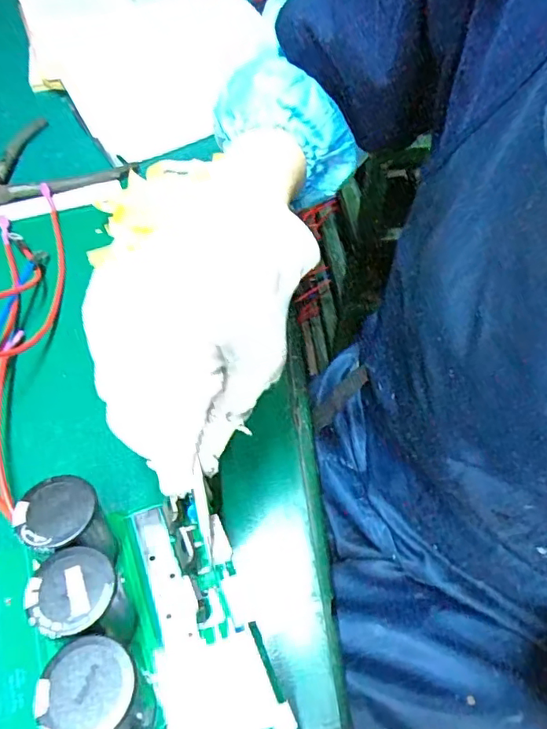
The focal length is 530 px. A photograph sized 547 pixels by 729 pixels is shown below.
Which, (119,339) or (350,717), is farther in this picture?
(350,717)

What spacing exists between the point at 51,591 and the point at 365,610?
0.217 meters

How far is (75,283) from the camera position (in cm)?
40.1

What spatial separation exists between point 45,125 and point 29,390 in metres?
0.327

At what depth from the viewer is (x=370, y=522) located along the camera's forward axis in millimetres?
390

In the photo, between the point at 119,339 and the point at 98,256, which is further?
the point at 98,256

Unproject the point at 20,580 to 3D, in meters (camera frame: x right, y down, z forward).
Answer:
(-0.122, 0.104, 0.255)

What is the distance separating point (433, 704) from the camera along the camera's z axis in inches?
11.94

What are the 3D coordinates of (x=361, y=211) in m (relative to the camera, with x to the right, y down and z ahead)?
(0.101, -0.175, 0.596)

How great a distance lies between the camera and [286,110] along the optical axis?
0.307 meters

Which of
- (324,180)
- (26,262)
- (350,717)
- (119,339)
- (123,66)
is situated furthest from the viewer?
(123,66)

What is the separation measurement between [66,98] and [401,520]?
20.99 inches

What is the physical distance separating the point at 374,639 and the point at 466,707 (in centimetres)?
5.9

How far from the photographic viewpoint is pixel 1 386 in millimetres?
318

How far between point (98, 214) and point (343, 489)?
29.7cm

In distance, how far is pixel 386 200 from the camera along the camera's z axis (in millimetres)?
589

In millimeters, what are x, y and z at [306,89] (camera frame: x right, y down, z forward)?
(19, -163, 308)

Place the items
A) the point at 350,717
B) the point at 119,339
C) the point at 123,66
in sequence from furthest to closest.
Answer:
the point at 123,66, the point at 350,717, the point at 119,339

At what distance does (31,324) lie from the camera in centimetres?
38.3

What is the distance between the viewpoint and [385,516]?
0.386m

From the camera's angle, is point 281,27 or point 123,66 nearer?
point 281,27

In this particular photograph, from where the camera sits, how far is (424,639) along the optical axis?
0.328 meters

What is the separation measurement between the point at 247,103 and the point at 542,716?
1.311 ft
